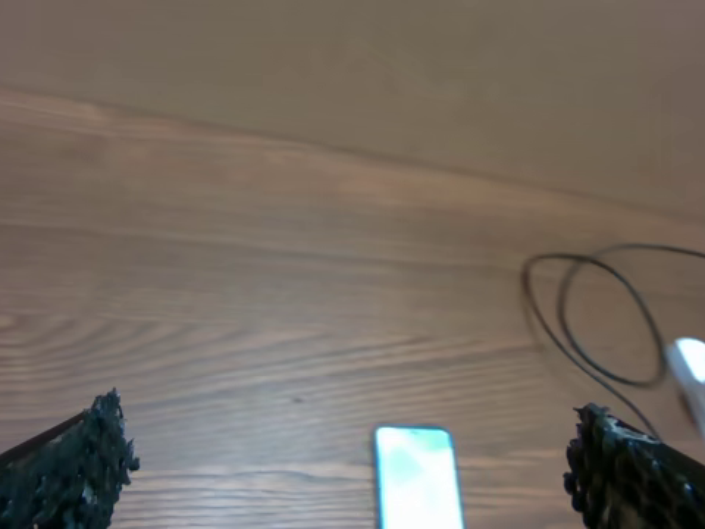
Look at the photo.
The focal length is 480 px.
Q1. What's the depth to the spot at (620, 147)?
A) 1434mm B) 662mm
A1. B

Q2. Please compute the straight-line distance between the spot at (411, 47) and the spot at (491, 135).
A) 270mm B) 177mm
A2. B

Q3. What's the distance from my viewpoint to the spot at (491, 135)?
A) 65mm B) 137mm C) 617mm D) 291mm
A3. C

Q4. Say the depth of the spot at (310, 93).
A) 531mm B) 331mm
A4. A

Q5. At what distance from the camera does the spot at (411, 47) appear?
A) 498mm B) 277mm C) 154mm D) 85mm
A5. A

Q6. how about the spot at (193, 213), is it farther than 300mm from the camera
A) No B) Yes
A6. B

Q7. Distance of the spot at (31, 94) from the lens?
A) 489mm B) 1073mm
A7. A

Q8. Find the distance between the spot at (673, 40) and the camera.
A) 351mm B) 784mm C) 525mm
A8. C

